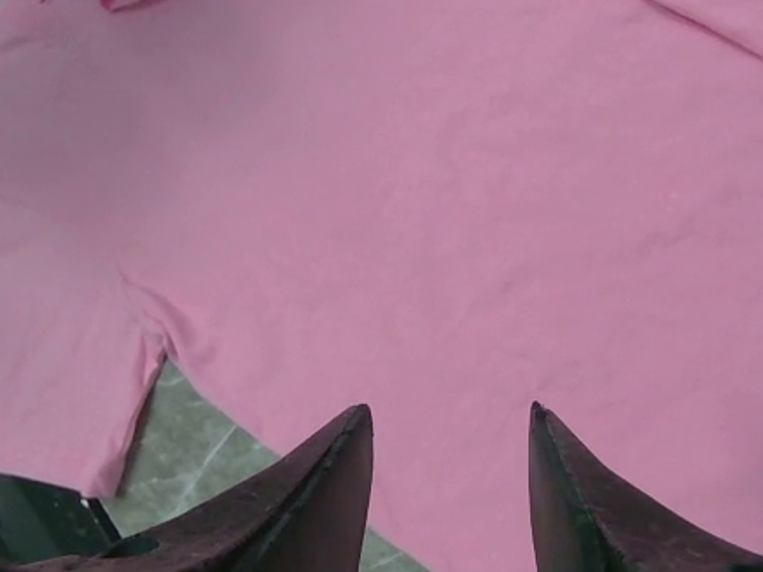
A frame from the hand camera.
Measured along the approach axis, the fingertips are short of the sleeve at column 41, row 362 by 18 cm.
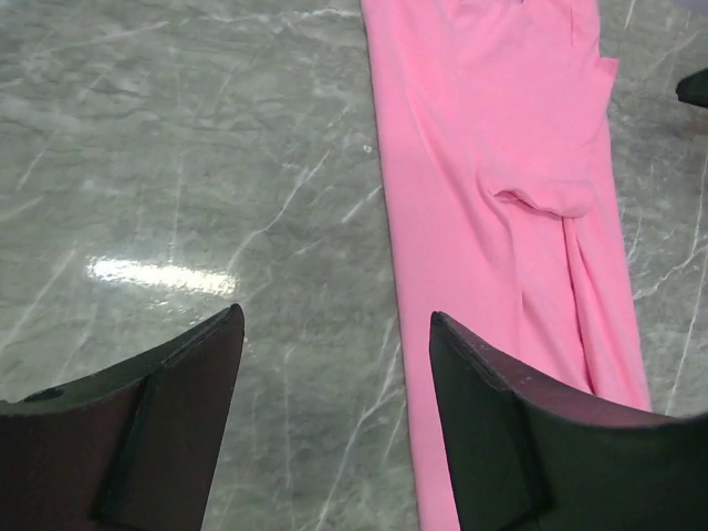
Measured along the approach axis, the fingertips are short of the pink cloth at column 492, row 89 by 30 cm.
